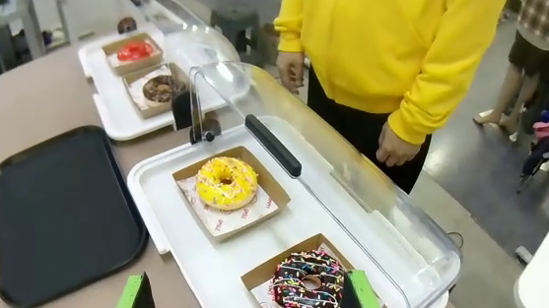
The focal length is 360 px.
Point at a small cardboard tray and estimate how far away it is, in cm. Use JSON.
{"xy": [222, 224], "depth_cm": 51.4}
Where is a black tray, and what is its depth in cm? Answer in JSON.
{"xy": [66, 224], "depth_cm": 50.3}
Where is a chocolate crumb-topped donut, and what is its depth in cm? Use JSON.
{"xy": [158, 89], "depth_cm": 71.8}
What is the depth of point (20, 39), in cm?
219.1
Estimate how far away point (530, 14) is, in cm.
143.4
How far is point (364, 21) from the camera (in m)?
0.55
